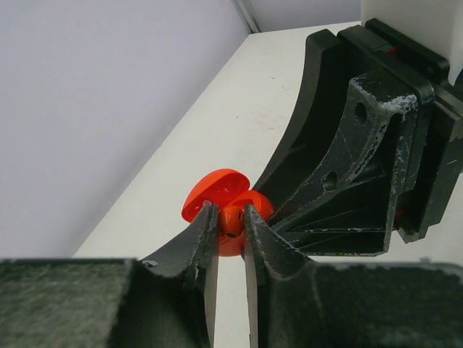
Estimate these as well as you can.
gap between jaw tips and the lid at (222, 185)? Give it in mm. Answer: 20 millimeters
